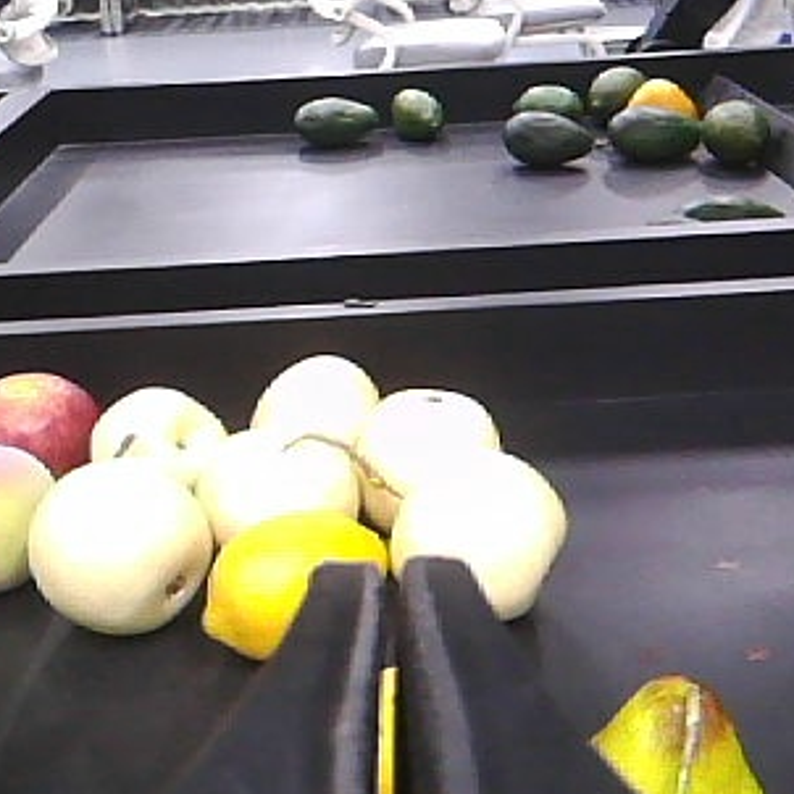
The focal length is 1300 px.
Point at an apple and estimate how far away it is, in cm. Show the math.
Pixel: (119, 537)
Endpoints: (57, 609), (181, 484)
Size in pixels = √((181 - 57)² + (609 - 484)²) = 176 px
True size ≈ 8.1 cm
Depth = focal length × true size / size in pixels = 1300 × 8.1 / 176 = 59.8 cm
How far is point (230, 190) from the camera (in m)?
1.375
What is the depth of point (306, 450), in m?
0.662
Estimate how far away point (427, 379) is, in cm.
84.7
